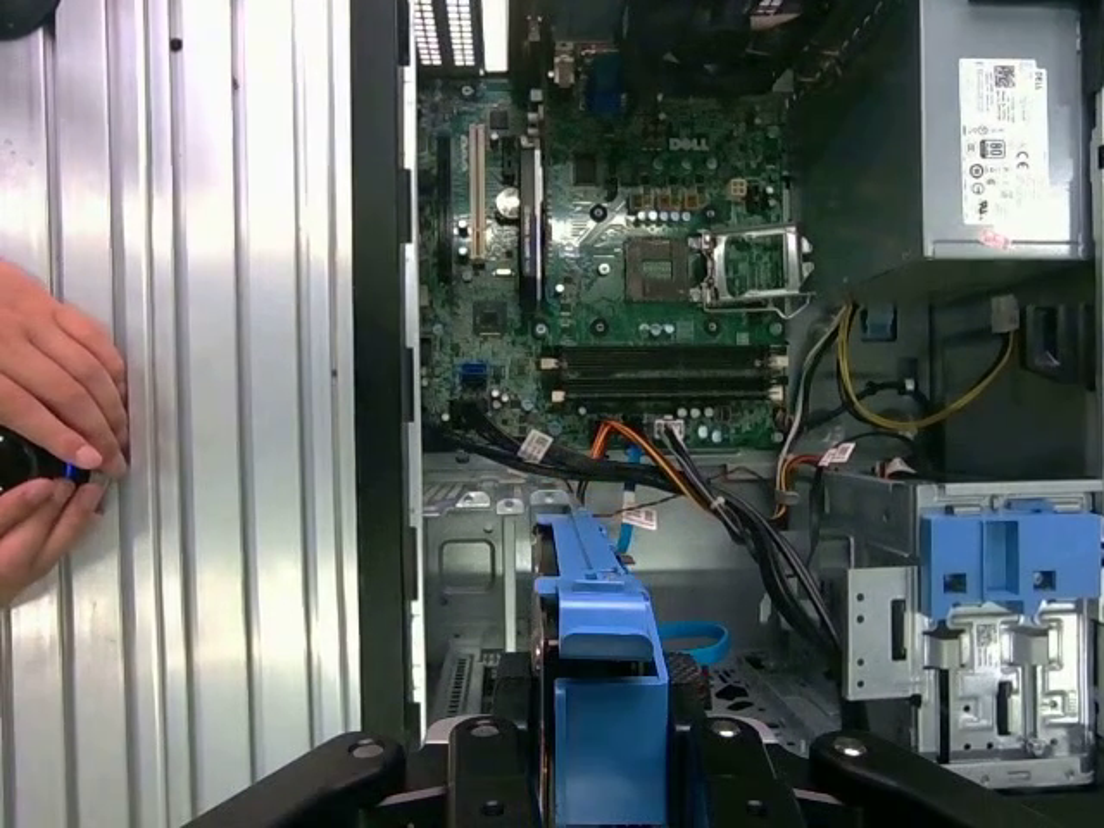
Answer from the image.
| the white sticker at pixel (1003, 94) width across | 4.2 centimetres. |
| range to the motherboard | 44.8 centimetres. |
| dist the white sticker at pixel (1003, 94) to the motherboard at pixel (614, 266) | 22.0 centimetres. |
| farther item, the blue bracket at pixel (611, 716) vs the plain grey power box | The plain grey power box. |
